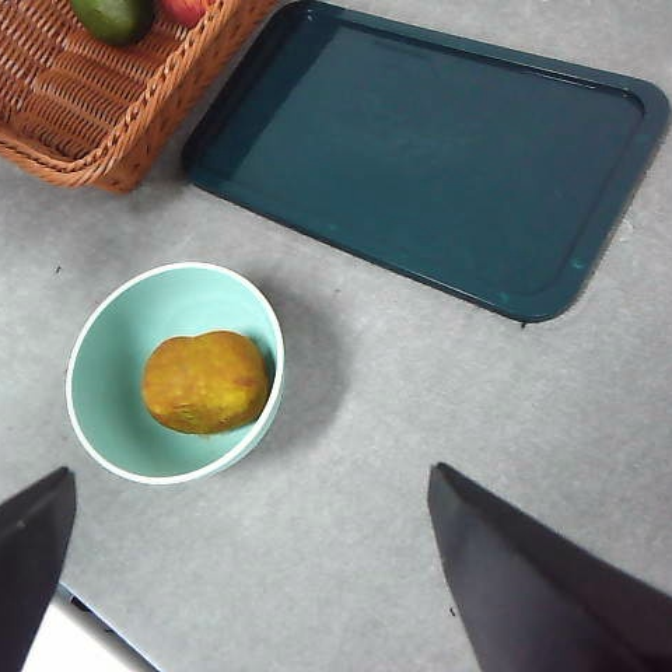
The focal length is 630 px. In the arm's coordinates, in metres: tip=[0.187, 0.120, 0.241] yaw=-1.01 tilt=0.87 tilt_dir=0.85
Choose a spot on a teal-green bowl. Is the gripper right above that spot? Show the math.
Teal-green bowl: at (177, 300)
Where the gripper would land: (389, 581)
Offset right in the image ≈ -0.102 m
Offset up in the image ≈ 0.149 m
Image right, in the arm's axes = (cos(yaw), sin(yaw)) = (cos(-1.01), sin(-1.01)) = (0.532, -0.847)
Image up, in the arm's axes = (-sin(yaw), cos(yaw)) = (0.847, 0.532)
Move = offset right * image right + offset up * image up = -0.102 * (0.532, -0.847) + 0.149 * (0.847, 0.532) = (0.072, 0.166) m
Goal = tip + move = (0.187, 0.120) + (0.072, 0.166) = (0.259, 0.286) m
Distance to move = sqrt(0.072^2 + 0.166^2) = 0.181 m
Lined up (within 0.02 m)? 0.181 >= 0.02, so no
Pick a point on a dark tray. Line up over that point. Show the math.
Dark tray: at (472, 167)
Where the gripper would land: (389, 581)
Offset right in the image ≈ 0.070 m
Offset up in the image ≈ 0.229 m
Image right, in the arm's axes = (cos(yaw), sin(yaw)) = (cos(-1.01), sin(-1.01)) = (0.532, -0.847)
Image up, in the arm's axes = (-sin(yaw), cos(yaw)) = (0.847, 0.532)
Move = offset right * image right + offset up * image up = 0.070 * (0.532, -0.847) + 0.229 * (0.847, 0.532) = (0.231, 0.063) m
Goal = tip + move = (0.187, 0.120) + (0.231, 0.063) = (0.418, 0.183) m
Distance to move = sqrt(0.231^2 + 0.063^2) = 0.239 m
Lined up to begin with (within 0.02 m)? 0.239 >= 0.02, so no
